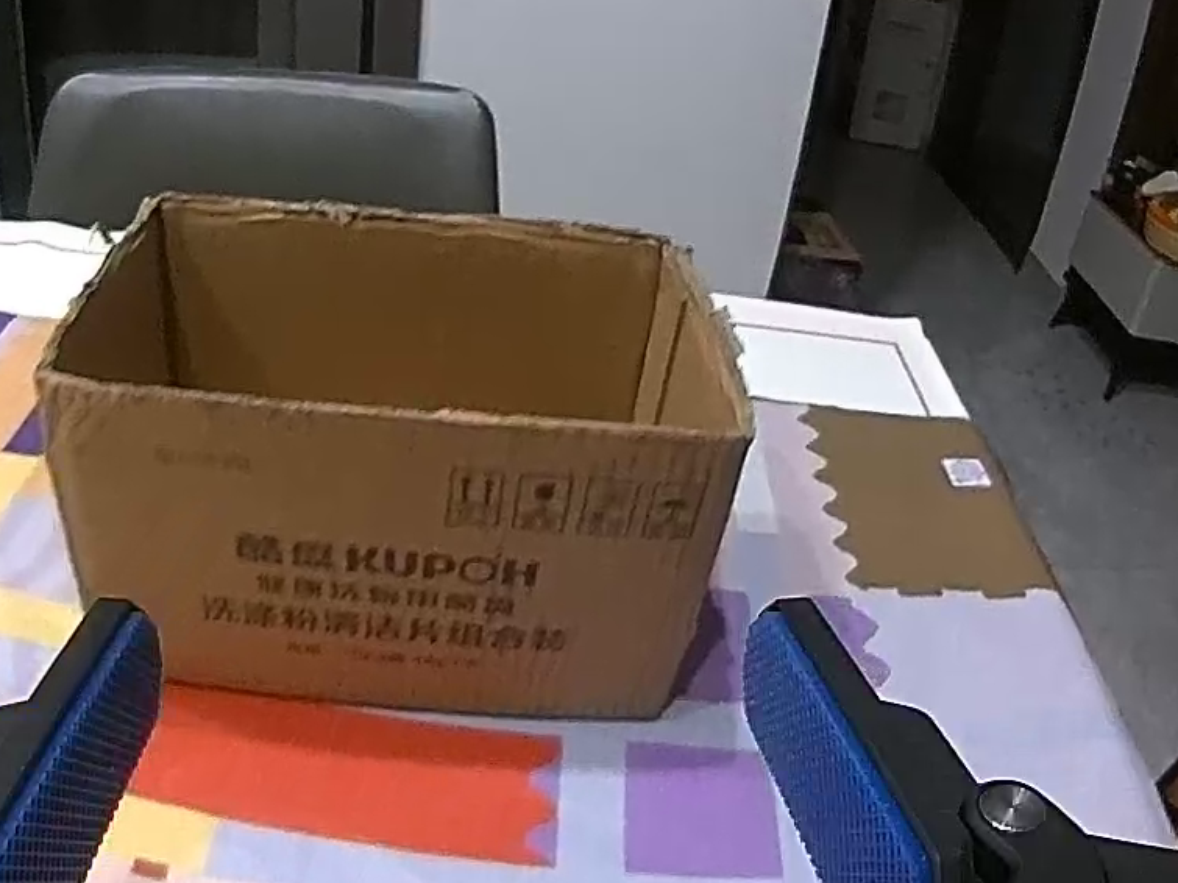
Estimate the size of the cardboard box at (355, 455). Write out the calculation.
Real size ≈ 22.6 cm
Endpoints: (47, 433), (735, 483)
Apparent size = √((735 − 47)² + (483 − 433)²) = 690 px
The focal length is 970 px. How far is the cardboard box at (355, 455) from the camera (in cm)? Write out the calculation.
Depth = focal length × real size / apparent size = 970 × 22.6 / 690 = 31.8 cm
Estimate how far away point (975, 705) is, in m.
0.378
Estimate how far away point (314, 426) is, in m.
0.292
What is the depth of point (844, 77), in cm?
330.6
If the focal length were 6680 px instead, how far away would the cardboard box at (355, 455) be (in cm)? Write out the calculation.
Depth = focal length × real size / apparent size = 6680 × 22.6 / 690 = 218.8 cm
